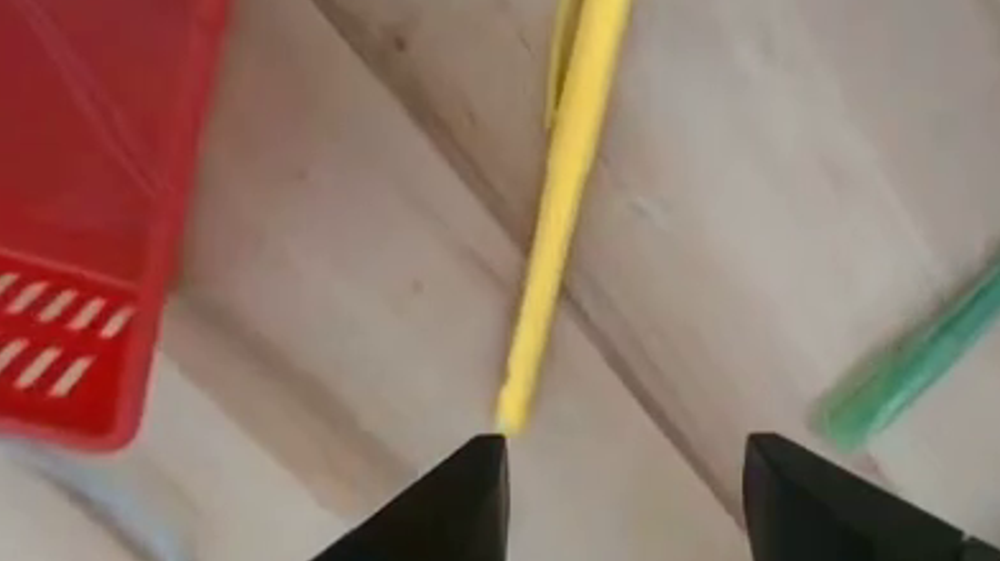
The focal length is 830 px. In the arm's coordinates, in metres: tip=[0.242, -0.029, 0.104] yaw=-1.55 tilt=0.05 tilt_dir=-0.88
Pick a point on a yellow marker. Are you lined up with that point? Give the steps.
Yellow marker: at (565, 159)
Where the gripper would land: (578, 265)
Gap right in the picture ≈ -0.003 m
Gap up in the picture ≈ 0.029 m
Picture right, in the arm's axes = (cos(yaw), sin(yaw)) = (cos(-1.55), sin(-1.55)) = (0.021, -1.000)
Picture up, in the arm's axes = (-sin(yaw), cos(yaw)) = (1.000, 0.021)
Move = gap right × picture right + gap up × picture up = -0.003 × (0.021, -1.000) + 0.029 × (1.000, 0.021) = (0.029, 0.004) m
Target = tip + move = (0.242, -0.029) + (0.029, 0.004) = (0.271, -0.025) m
Distance to move = √(0.029² + 0.004²) = 0.029 m
Lined up (within 0.02 m)? 0.029 ≥ 0.02, so no
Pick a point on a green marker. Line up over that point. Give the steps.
Green marker: at (937, 340)
Where the gripper would land: (578, 265)
Gap right in the picture ≈ 0.106 m
Gap up in the picture ≈ -0.026 m
Picture right, in the arm's axes = (cos(yaw), sin(yaw)) = (cos(-1.55), sin(-1.55)) = (0.021, -1.000)
Picture up, in the arm's axes = (-sin(yaw), cos(yaw)) = (1.000, 0.021)
Move = gap right × picture right + gap up × picture up = 0.106 × (0.021, -1.000) + (-0.026) × (1.000, 0.021) = (-0.024, -0.107) m
Target = tip + move = (0.242, -0.029) + (-0.024, -0.107) = (0.218, -0.136) m
Distance to move = √((-0.024)² + (-0.107)²) = 0.110 m
Lined up to begin with (within 0.02 m)? 0.110 ≥ 0.02, so no
